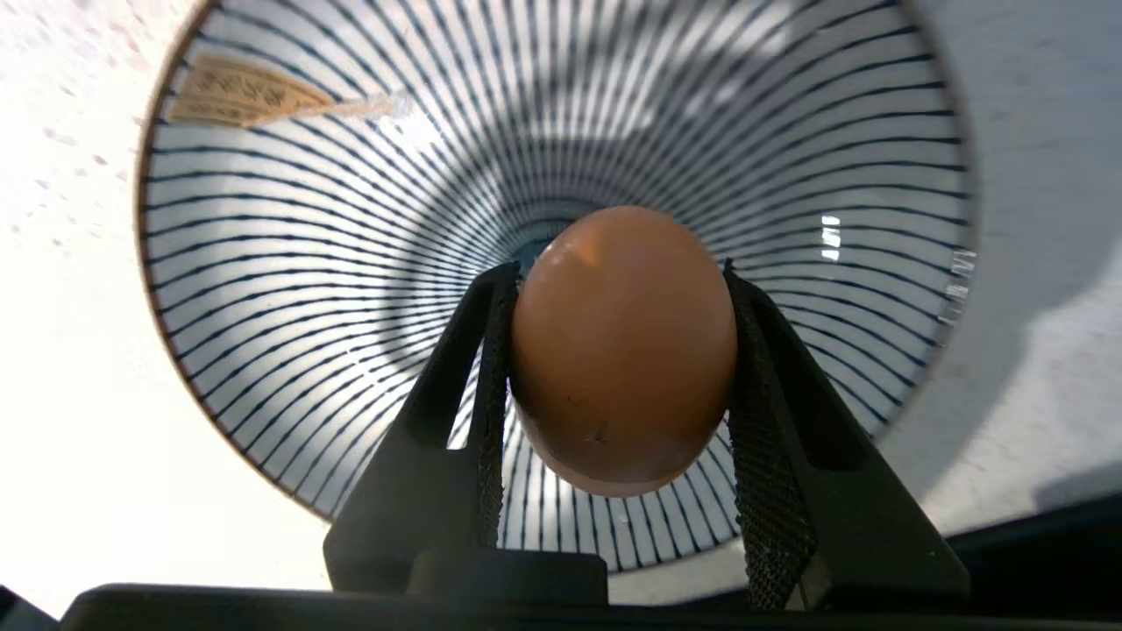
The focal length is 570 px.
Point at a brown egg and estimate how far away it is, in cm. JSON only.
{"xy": [621, 350], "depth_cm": 9.7}
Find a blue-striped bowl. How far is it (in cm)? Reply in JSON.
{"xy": [351, 175], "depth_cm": 13.1}
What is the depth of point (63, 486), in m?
0.191
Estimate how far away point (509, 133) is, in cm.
13.1
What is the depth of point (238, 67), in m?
0.117
